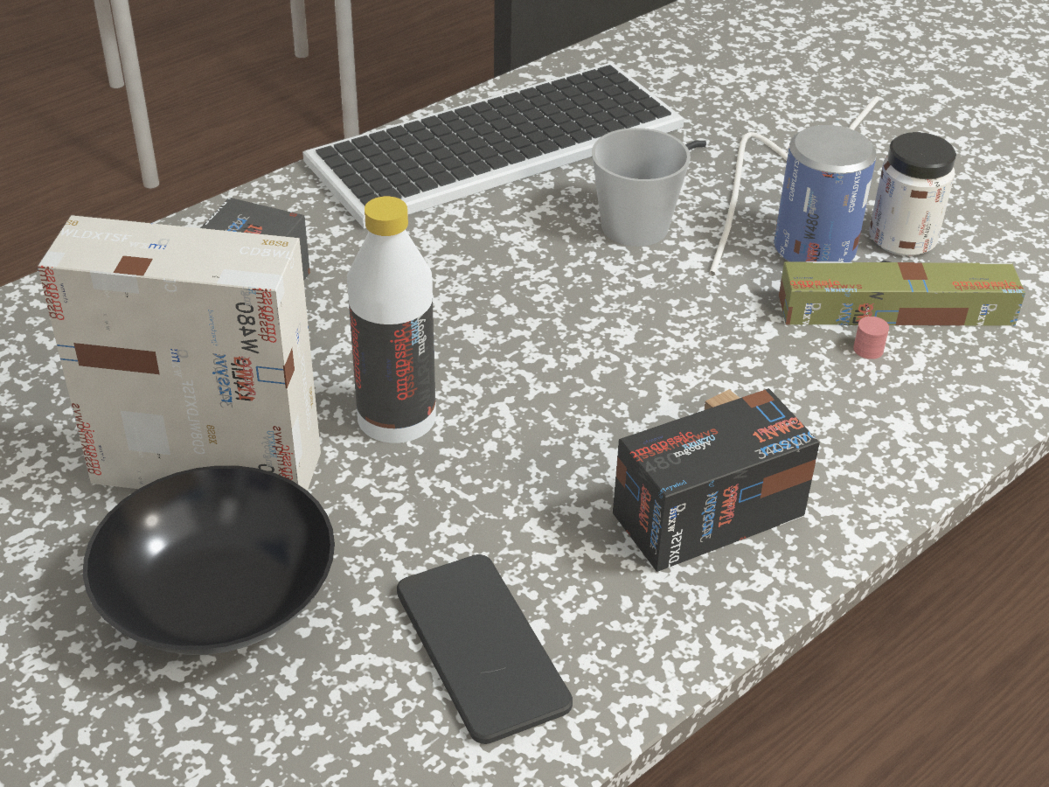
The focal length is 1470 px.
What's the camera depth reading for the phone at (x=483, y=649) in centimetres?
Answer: About 97.5 centimetres from the camera.
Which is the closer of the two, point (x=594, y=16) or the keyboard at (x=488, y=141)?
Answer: The keyboard at (x=488, y=141) sits closer.
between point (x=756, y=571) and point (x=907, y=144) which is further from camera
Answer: Point (x=907, y=144) sits farther back.
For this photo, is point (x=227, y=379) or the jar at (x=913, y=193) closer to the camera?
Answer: Should be point (x=227, y=379).
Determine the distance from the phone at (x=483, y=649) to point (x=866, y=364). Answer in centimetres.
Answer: I'd say 43.7 centimetres.
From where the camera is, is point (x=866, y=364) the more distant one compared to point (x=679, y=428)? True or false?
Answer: true
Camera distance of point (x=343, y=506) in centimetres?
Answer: 108.2 centimetres, roughly.
